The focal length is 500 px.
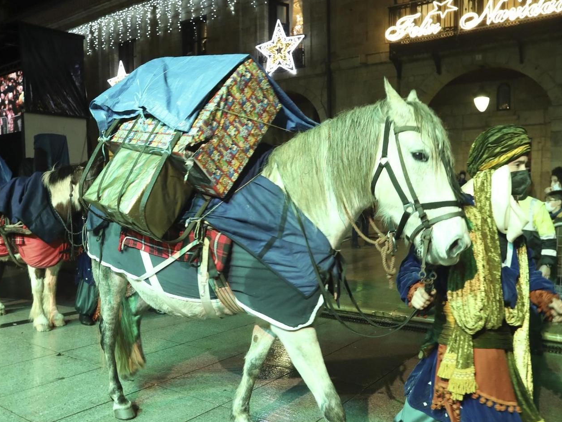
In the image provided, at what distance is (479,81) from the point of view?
50.7 feet

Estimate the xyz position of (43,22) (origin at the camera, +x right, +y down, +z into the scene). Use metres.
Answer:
(-11.69, -9.25, 24.23)

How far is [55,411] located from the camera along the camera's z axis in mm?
3508

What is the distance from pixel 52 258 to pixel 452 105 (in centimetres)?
1327

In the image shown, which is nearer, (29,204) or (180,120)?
(180,120)

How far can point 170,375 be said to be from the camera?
172 inches

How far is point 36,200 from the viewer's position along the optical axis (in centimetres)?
552

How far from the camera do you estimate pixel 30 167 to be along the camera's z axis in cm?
921

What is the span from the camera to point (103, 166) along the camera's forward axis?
3.83 m

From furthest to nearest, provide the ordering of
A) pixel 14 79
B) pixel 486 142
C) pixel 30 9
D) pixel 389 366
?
pixel 30 9, pixel 14 79, pixel 389 366, pixel 486 142

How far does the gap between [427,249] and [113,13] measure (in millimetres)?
22599

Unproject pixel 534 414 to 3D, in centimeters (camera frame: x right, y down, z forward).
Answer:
(130, 105, 267)

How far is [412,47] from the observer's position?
14800mm

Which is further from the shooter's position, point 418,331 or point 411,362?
point 418,331

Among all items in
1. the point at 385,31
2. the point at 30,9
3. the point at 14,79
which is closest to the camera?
the point at 14,79

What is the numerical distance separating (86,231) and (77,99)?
9471 millimetres

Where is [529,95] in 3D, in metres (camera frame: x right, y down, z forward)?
(6.82, -3.16, 14.73)

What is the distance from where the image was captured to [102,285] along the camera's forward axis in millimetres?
3776

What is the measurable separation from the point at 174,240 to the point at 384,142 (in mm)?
1318

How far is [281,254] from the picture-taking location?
8.64ft

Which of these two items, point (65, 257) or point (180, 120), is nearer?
point (180, 120)

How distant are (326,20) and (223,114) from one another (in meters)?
14.7

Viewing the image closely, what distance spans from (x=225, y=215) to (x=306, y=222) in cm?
45
